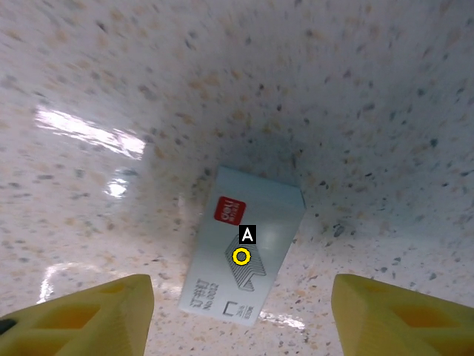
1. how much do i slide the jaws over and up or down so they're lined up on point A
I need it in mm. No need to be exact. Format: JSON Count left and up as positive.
{"left_mm": 0, "up_mm": 6}
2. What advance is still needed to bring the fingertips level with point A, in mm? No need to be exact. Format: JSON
{"estimate_mm": 8}
